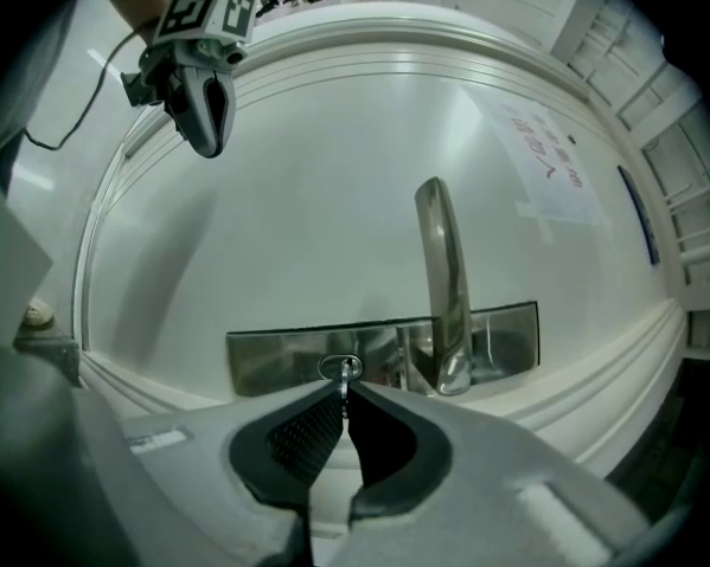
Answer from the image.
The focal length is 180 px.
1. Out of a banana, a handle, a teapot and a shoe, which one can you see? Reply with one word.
Handle
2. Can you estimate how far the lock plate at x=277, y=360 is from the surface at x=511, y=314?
22.9 cm.
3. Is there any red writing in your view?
Yes, on a pale sheet.
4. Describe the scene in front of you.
A pale door fills most of the wide-angle view, with a shiny metal fitting and a sheet with red writing on it. My gripper's dark-padded fingers are at the bottom, close to the lock, and another gripper with a black-and-white marker reaches in from the upper left.
